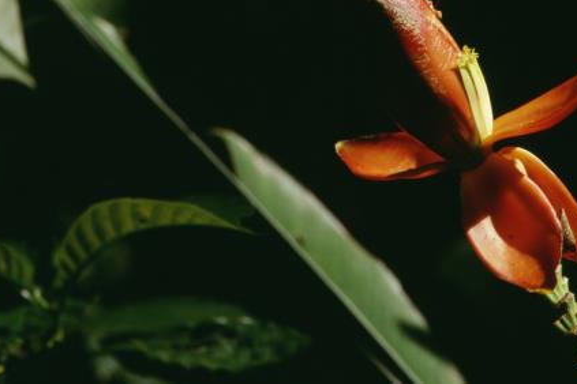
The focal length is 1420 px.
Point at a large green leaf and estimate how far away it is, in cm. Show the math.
Location: (193, 335)
Endpoints: (83, 324), (304, 346)
Apparent size = sqrt((304 - 83)**2 + (346 - 324)**2) = 222 px
Actual size ~ 13.2 cm
Distance from the camera = focal length * actual size / apparent size = 1420 * 13.2 / 222 = 84.4 cm
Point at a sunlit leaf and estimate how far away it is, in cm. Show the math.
Location: (122, 226)
Endpoints: (55, 251), (239, 226)
Apparent size = sqrt((239 - 55)**2 + (251 - 226)**2) = 186 px
Actual size ~ 9.5 cm
Distance from the camera = focal length * actual size / apparent size = 1420 * 9.5 / 186 = 72.5 cm
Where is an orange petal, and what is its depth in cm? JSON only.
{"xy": [555, 101], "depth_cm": 65.6}
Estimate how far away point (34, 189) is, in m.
1.098
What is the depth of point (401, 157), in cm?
67.0
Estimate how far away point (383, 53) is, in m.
0.635
